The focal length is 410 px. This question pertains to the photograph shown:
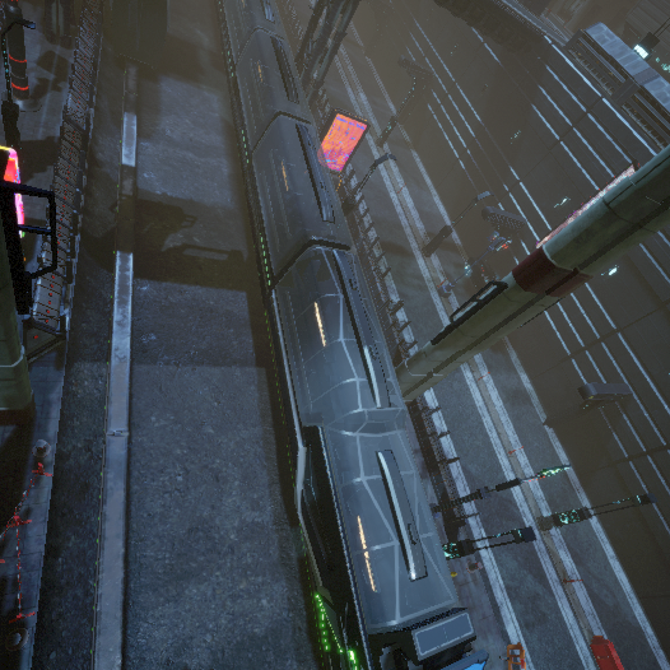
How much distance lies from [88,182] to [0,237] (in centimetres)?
1376

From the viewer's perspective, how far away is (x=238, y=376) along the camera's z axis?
1762cm

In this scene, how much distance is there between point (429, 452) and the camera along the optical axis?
18.3 m

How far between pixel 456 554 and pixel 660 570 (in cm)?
1265

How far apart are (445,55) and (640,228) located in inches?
1271

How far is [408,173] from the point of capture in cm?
3367

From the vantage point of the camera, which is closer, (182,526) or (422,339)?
(182,526)

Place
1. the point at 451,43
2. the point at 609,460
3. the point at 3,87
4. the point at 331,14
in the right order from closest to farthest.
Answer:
1. the point at 3,87
2. the point at 609,460
3. the point at 331,14
4. the point at 451,43

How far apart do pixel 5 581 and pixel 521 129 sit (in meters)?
34.0

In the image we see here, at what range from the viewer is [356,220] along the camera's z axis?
81.9 ft

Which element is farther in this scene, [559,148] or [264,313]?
[559,148]

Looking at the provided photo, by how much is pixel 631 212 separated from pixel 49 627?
17804mm

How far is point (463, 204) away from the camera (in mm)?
31849

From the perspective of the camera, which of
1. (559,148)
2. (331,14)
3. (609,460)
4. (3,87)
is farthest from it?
(559,148)

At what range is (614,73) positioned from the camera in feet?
75.5

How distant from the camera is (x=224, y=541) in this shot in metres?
14.0

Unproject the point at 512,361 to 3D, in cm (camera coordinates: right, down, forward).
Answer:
(1145, 166, 2618)

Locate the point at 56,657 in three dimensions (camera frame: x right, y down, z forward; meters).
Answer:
(-7.10, 8.23, 10.45)

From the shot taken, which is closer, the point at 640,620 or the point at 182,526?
the point at 182,526

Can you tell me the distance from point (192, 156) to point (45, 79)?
24.0ft

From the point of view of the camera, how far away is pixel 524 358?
26.4 metres

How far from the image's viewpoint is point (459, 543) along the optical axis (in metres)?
14.2

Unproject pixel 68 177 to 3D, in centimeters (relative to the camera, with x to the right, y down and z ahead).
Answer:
(-1108, -655, 1701)
